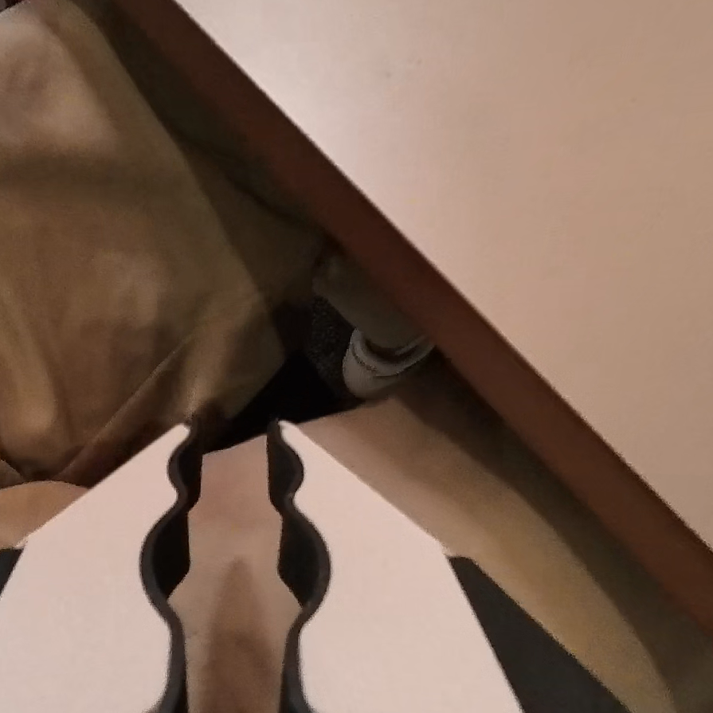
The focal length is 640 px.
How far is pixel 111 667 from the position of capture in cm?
6.6

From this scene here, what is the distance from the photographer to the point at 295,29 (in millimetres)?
178

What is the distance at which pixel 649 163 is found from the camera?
15.6cm

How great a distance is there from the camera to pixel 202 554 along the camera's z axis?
6.93 inches

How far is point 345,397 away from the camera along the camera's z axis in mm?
396

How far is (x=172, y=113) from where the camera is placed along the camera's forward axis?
271 mm

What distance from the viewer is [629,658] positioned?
170mm

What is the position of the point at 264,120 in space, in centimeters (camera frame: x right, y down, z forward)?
(-2.7, -5.7, 18.0)

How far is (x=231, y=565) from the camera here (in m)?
0.173

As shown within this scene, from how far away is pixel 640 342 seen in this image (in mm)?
140
